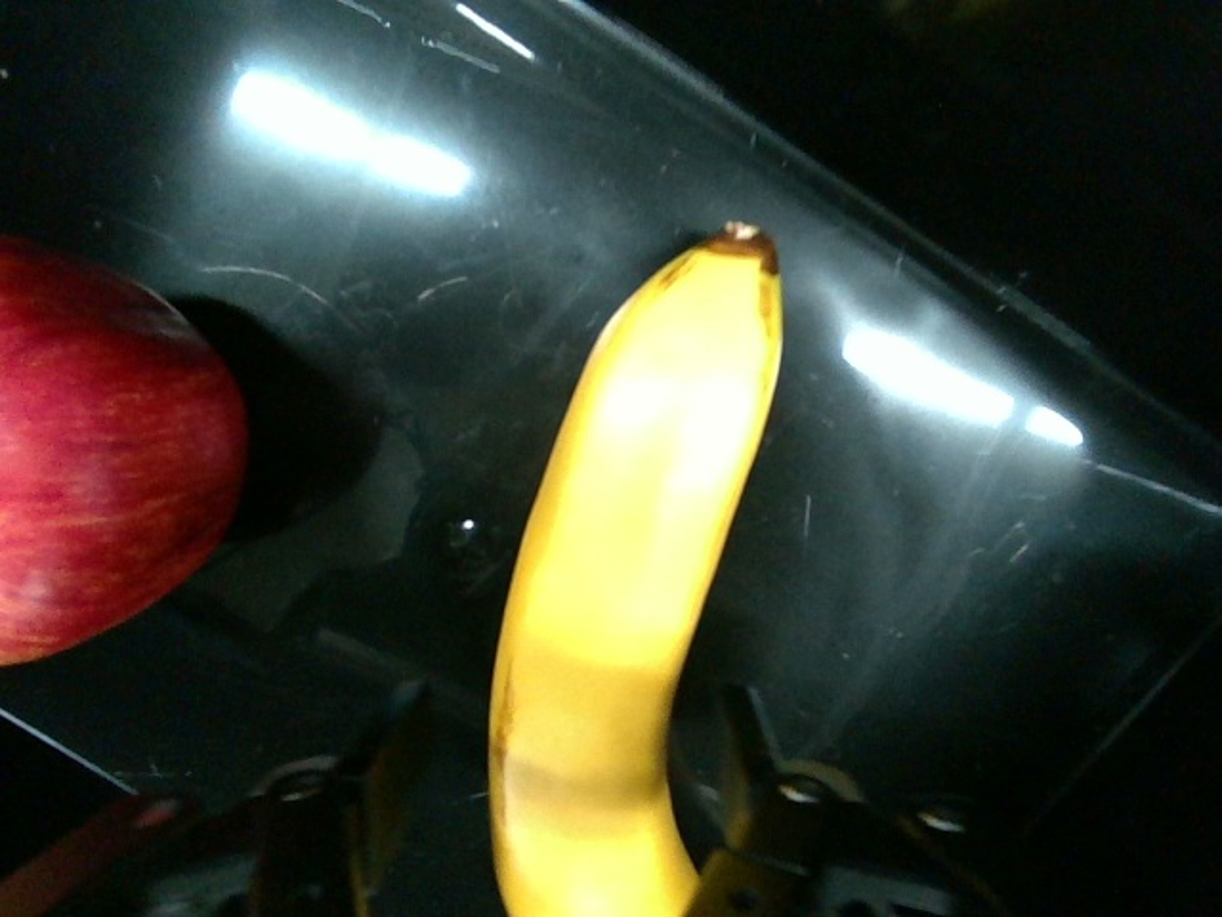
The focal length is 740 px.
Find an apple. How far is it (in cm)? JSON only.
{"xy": [121, 405], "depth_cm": 11.5}
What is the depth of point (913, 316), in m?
0.155
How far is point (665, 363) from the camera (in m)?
0.122
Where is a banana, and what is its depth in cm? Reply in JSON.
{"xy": [669, 409], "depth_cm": 12.3}
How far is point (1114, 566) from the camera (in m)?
0.163
